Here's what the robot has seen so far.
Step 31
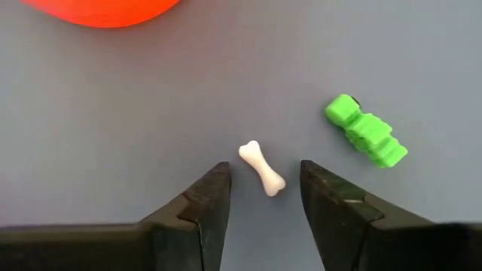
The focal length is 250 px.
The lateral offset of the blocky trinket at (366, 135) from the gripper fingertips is 3.8 centimeters right.
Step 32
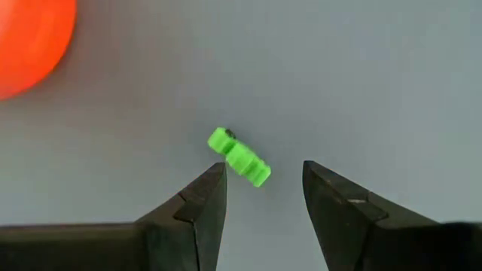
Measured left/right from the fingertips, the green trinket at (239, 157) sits 1.1 centimeters left.
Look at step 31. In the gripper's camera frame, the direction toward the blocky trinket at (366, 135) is up.
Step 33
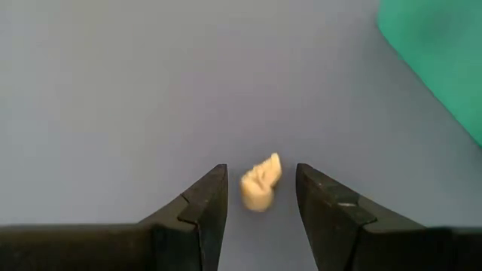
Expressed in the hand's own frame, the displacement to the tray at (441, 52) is 7.2 centimeters right, 5.2 centimeters up and 0.9 centimeters forward.
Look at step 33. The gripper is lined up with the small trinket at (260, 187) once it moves 0.1 centimeters left and 0.3 centimeters down.
